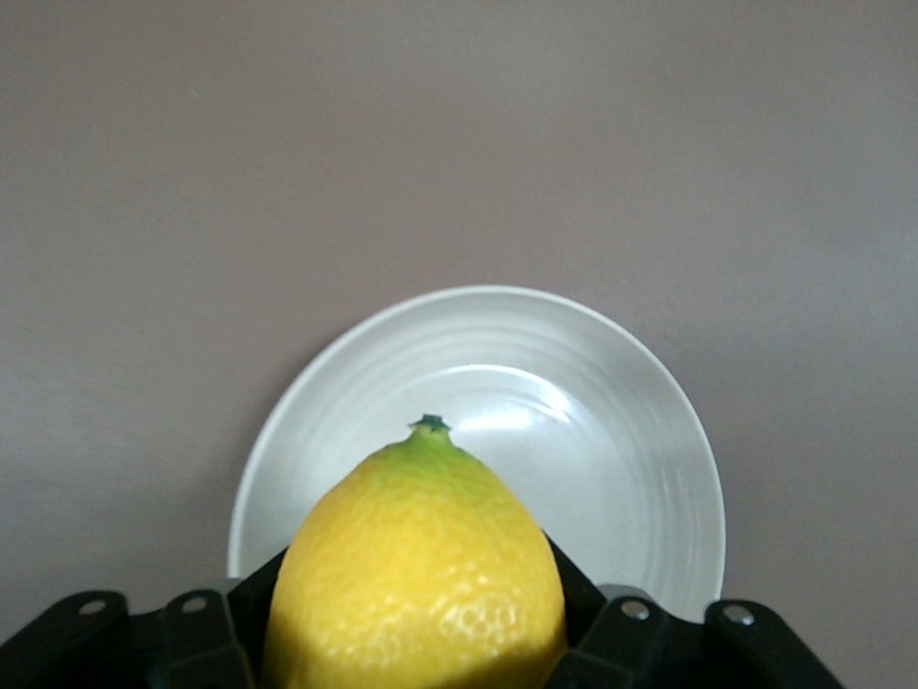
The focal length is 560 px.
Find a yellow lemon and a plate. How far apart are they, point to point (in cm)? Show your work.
Yellow lemon: pixel (416, 574), depth ≈ 10.0 cm
Plate: pixel (603, 429), depth ≈ 24.2 cm
Offset across the image ≈ 7.0 cm
Depth offset = 24.2 − 10.0 = 14.2 cm
Straight-line distance = √(offset across the image² + depth offset²) = √(7.0² + 14.2²) = 15.8 cm
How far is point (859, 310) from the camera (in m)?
0.304
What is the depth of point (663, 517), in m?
0.241
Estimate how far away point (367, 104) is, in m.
0.243
